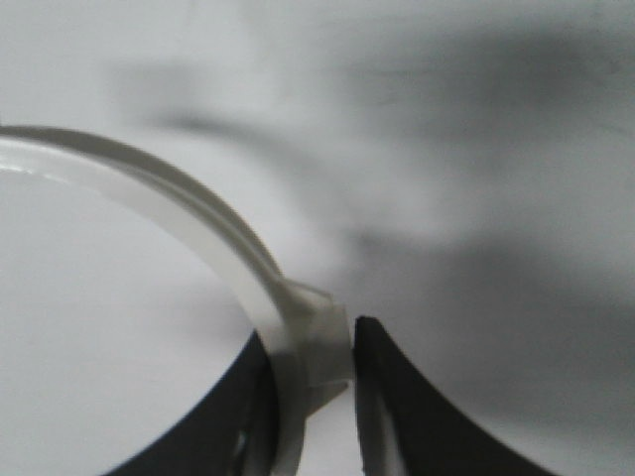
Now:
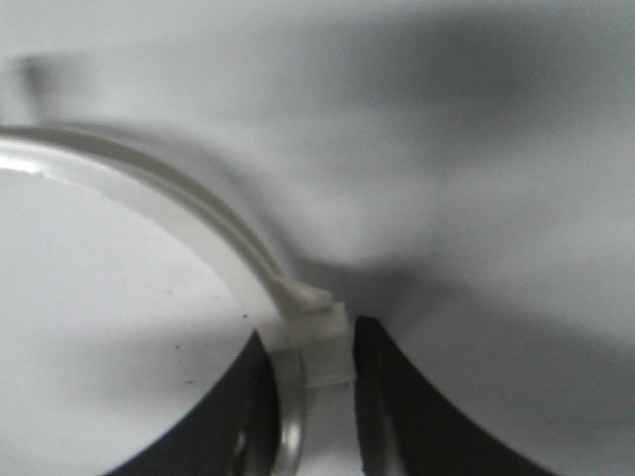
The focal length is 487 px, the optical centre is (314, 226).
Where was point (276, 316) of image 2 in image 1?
moved
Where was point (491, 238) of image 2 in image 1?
[138, 229]
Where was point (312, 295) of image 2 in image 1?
moved
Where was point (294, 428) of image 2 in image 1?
moved
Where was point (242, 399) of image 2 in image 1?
on the gripper
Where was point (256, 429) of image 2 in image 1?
on the gripper
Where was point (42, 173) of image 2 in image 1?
moved
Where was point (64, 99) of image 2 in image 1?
out of view
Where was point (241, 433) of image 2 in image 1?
on the gripper
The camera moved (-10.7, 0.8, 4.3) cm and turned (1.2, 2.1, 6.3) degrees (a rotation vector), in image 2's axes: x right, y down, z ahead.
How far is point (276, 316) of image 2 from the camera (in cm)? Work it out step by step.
Match in image 1: it moved, so can't triangulate
Estimated depth: about 10.0 cm
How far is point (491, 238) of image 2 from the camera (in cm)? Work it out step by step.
Match in image 1: (138, 229)
Lens distortion: small
Without the rotation = (138, 229) rotated by (-1.2, -2.1, -6.3) degrees = (119, 260)
Parallax in x = 119 - 491 = -372 px
Pixels from centre = 119 - 314 = -195 px
Depth = (focal length * move right - pixels from centre * move ahead) / parallax = (487 * (-10.7) - (-195) * 4.3) / (-372) = (-5210.9 - (-838.5)) / (-372) = -4372.4 / (-372) = 11.8 cm
